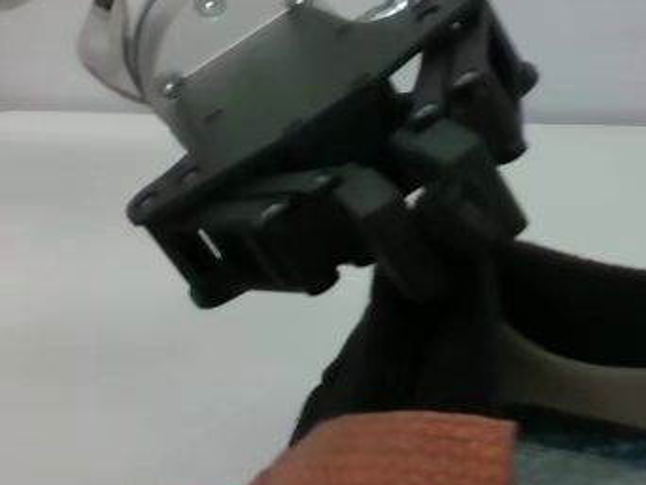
The range from the camera to the spot at pixel (x=231, y=406) is 57.5 cm.
Seen from the camera, the spot at pixel (x=594, y=123) lies at a depth of 85.0 cm.
The spot at pixel (x=157, y=350) and the spot at pixel (x=595, y=217) are 30.5 cm apart.
Measured from the camera, the closer of the spot at pixel (x=323, y=348) and the spot at pixel (x=595, y=217) is the spot at pixel (x=323, y=348).
The distance from the spot at pixel (x=323, y=348) to the spot at pixel (x=641, y=210) is 26.4 cm.
By my estimate, the spot at pixel (x=157, y=350) is 60.8 cm from the camera.
